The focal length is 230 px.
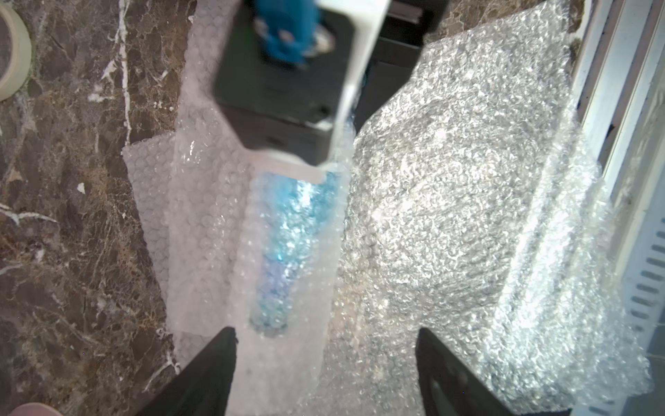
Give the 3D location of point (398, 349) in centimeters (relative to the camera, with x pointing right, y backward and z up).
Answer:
(6.9, -21.8, -12.4)

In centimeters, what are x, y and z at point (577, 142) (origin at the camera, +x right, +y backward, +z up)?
(21.5, -19.7, 5.2)

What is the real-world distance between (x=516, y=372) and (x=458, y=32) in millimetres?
287

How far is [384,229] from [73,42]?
1.127 feet

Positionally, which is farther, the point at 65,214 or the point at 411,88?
the point at 65,214

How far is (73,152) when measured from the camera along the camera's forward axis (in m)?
0.232

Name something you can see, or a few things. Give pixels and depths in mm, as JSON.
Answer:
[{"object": "bubble wrap sheet", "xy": [449, 216], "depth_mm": 208}]

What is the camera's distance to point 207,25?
215 mm

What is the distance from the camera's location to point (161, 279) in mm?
232

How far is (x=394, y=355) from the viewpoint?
0.218 m

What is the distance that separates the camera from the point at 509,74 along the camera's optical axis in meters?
0.198

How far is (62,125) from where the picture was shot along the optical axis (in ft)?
0.759

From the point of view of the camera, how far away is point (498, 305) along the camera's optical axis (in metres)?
0.210

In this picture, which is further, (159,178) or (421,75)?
(159,178)

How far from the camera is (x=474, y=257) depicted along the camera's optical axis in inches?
8.21

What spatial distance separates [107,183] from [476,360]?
0.388 m

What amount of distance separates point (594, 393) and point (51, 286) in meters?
0.529
